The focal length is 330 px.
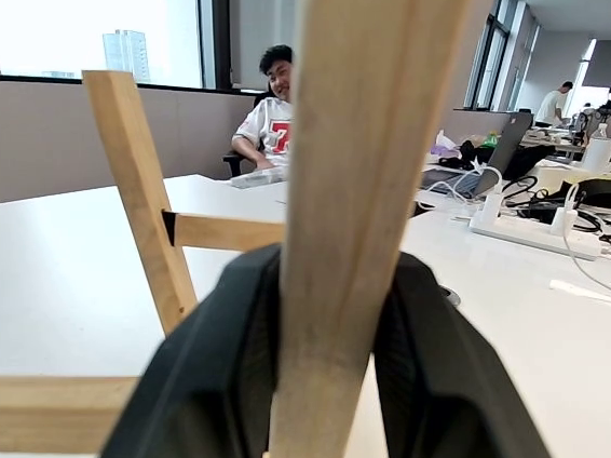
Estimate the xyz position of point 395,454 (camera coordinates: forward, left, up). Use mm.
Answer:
(61, -17, -43)

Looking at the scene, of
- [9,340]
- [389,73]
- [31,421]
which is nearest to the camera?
[389,73]

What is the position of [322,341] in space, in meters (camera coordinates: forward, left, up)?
(0.072, -0.004, -0.025)

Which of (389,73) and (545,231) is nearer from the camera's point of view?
(389,73)

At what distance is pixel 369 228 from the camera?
0.062 m

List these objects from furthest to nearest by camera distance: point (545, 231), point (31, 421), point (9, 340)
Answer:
point (545, 231), point (9, 340), point (31, 421)

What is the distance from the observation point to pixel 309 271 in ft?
0.214

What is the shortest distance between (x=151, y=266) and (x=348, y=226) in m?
0.161

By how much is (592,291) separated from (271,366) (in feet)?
1.650

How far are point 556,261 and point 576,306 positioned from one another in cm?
13.2

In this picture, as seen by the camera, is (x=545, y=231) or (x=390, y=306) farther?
(x=545, y=231)

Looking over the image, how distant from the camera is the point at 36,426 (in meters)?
0.117

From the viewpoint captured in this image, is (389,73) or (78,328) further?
(78,328)

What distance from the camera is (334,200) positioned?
61 mm

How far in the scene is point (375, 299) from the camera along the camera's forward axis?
0.220 ft

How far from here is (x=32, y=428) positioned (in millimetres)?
117

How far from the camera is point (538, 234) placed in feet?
1.850

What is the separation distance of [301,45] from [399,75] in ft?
0.055

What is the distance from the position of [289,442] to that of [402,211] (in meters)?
0.072

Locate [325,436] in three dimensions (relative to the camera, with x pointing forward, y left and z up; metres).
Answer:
(0.087, -0.005, -0.057)

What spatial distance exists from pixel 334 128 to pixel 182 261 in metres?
0.179

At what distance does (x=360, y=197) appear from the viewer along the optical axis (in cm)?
6.1

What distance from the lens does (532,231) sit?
581 mm
